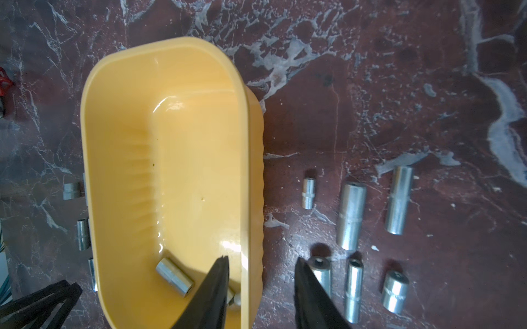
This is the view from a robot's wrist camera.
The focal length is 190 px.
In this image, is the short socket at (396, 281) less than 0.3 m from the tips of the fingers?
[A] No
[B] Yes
B
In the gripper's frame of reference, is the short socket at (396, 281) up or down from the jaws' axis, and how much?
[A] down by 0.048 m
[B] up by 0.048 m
A
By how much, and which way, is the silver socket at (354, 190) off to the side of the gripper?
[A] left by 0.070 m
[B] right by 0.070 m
B
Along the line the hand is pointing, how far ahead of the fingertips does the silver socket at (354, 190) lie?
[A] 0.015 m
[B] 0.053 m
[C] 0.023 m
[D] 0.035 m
B
